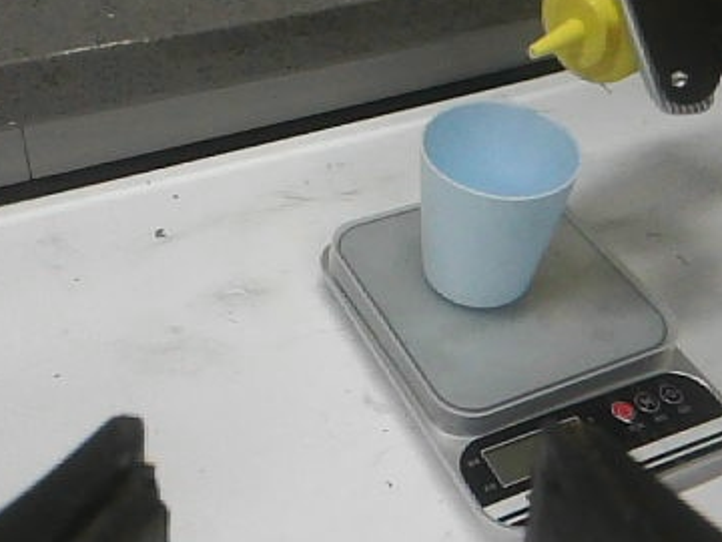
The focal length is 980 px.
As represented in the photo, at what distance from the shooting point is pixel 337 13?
60.7 cm

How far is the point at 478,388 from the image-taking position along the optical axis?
46.1 cm

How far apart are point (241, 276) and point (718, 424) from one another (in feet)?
0.868

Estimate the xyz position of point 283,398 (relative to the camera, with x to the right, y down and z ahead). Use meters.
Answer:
(-0.039, 0.064, 0.497)

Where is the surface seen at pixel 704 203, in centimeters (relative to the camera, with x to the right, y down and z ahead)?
(22.1, -4.3, 63.6)

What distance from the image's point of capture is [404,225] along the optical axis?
542 millimetres

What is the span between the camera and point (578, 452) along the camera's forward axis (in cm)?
10.6

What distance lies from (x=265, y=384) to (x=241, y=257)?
0.321 ft

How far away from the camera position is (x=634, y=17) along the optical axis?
0.400 m

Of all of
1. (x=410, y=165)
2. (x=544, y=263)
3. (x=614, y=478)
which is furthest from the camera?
(x=410, y=165)

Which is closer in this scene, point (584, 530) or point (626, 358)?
point (584, 530)

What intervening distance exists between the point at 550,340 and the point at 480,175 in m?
0.089

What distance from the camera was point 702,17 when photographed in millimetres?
397

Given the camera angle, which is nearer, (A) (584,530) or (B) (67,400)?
(A) (584,530)

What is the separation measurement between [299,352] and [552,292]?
13.6 cm

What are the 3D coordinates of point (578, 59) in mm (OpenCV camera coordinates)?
(104, -101, 471)

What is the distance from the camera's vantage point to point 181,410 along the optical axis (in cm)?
48.8

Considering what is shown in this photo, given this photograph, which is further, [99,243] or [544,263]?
[99,243]

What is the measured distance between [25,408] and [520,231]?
254mm

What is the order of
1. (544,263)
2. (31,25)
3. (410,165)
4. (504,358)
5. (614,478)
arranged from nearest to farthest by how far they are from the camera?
(614,478)
(504,358)
(544,263)
(31,25)
(410,165)

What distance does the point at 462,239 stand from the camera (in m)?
0.462

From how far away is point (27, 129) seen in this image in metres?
0.569

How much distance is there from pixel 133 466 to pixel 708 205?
586 mm
